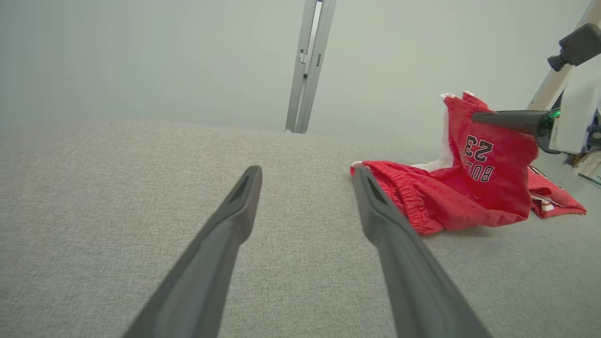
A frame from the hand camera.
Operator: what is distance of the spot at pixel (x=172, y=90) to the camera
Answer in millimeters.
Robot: 686mm.
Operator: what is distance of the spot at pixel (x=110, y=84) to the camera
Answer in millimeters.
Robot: 646mm.
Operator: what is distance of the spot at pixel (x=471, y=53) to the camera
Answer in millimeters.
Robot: 765mm.
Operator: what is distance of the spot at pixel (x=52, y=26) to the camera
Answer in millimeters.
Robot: 548mm.
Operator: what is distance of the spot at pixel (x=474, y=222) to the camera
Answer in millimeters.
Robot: 271mm.
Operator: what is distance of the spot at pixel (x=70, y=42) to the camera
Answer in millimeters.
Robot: 574mm.
